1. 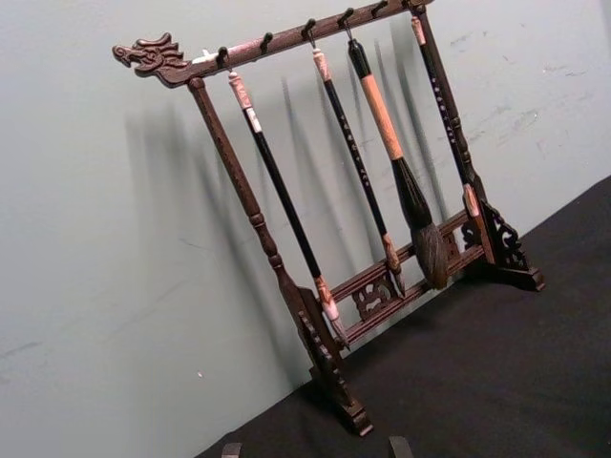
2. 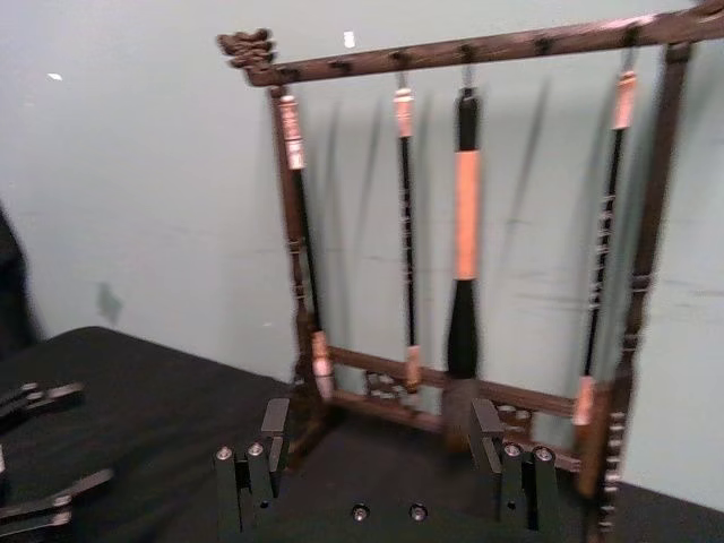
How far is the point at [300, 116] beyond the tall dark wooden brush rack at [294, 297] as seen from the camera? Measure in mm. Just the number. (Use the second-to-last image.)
123
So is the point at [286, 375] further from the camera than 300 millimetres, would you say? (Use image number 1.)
yes
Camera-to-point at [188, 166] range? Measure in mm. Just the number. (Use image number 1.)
475
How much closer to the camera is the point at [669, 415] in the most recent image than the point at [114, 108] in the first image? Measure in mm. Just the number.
121
